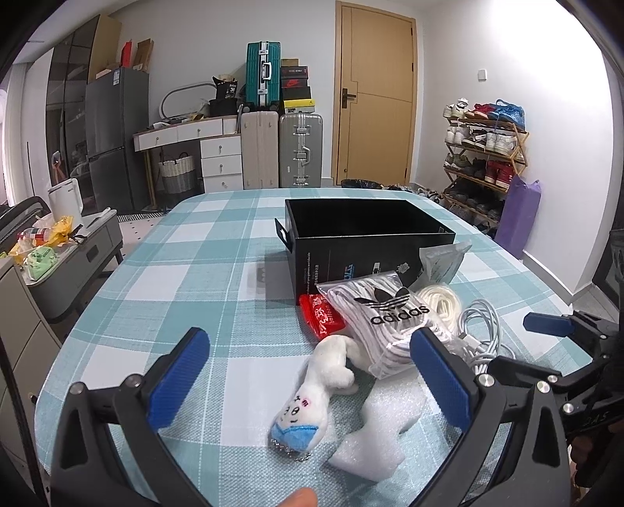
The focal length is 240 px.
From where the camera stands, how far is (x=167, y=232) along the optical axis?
15.08 inches

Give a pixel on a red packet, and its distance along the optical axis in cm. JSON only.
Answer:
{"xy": [322, 318], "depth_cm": 19.0}

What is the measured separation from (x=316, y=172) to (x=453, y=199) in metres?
1.13

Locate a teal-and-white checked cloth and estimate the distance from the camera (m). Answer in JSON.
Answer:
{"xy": [187, 273], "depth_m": 0.278}

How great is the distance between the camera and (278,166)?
185.2 centimetres

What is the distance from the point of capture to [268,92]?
5.061 ft

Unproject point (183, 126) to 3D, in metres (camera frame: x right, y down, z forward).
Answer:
(-1.019, -1.071, 1.513)

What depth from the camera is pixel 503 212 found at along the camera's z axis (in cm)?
107.4

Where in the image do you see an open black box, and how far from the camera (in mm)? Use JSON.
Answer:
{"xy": [367, 238], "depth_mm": 211}

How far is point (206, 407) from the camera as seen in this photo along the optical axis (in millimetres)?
134

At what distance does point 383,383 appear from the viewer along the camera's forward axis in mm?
137

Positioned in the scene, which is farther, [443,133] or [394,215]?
[443,133]

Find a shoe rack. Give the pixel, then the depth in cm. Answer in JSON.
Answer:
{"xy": [484, 163], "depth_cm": 126.6}

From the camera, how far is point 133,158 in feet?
5.19

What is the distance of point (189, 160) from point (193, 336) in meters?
2.12

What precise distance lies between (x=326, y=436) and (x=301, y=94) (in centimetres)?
212.0

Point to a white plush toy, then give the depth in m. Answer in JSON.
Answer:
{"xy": [312, 394], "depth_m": 0.128}

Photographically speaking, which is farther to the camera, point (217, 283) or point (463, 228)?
point (463, 228)

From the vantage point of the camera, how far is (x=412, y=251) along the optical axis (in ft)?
0.75

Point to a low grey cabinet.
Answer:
[66,253]

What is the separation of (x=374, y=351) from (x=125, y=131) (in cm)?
237.3

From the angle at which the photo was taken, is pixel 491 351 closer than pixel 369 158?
Yes

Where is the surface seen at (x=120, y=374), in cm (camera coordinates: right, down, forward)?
(-16.4, 9.9, 13.9)
